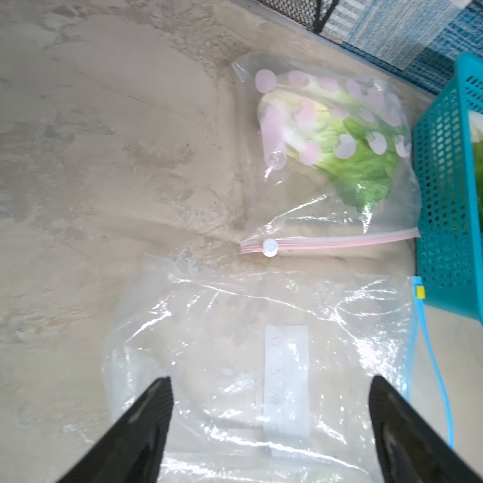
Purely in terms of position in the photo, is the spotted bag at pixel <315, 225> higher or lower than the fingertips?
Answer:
The spotted bag at pixel <315, 225> is higher in the photo.
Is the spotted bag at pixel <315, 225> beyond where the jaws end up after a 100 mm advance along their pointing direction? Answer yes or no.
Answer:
yes
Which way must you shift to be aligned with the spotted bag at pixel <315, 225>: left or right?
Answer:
The answer is right.
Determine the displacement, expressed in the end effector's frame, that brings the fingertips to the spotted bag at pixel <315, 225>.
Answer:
Go 51 mm right, 43 mm down and 218 mm forward.
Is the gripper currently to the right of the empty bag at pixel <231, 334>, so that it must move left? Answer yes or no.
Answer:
yes
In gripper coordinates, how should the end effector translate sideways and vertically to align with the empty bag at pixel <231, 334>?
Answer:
To line the gripper up with the empty bag at pixel <231, 334> in its own frame, it should move 41 mm left and 124 mm down.
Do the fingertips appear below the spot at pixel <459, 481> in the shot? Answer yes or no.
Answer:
No.
